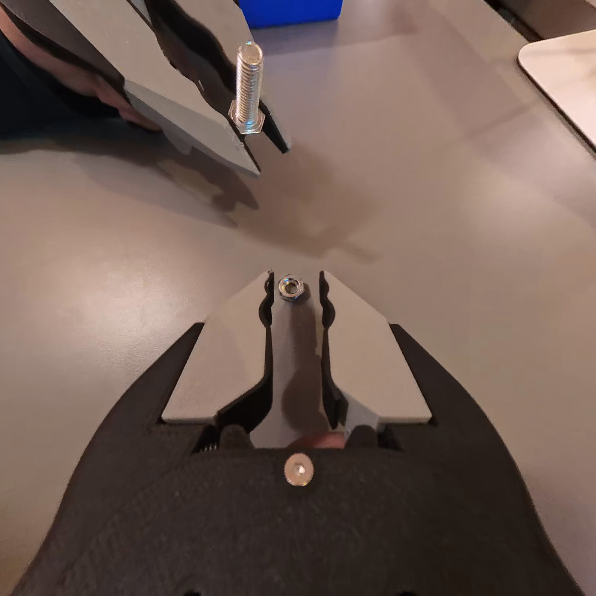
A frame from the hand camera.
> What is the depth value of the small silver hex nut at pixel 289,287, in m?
about 0.176 m
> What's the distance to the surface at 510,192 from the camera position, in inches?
about 8.1 in
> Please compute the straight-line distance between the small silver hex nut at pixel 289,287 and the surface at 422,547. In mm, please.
about 146 mm
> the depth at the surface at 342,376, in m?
about 0.074 m
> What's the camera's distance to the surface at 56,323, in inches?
about 6.5 in
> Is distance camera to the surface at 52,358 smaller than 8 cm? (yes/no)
no
